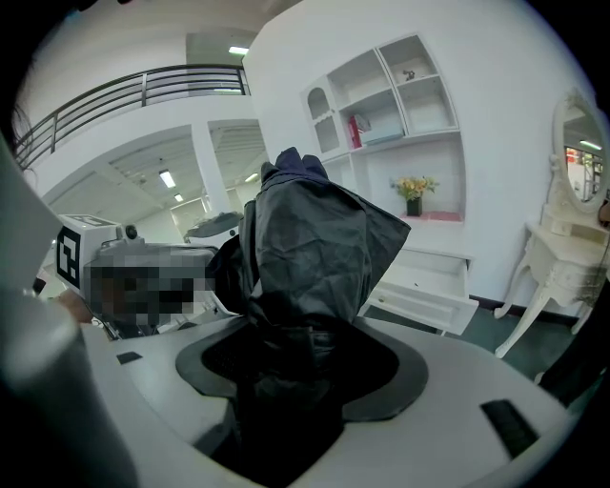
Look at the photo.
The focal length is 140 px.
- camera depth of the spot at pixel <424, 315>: 37.6 cm.
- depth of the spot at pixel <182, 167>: 240.8 cm.
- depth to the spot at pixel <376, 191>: 109.6 cm.
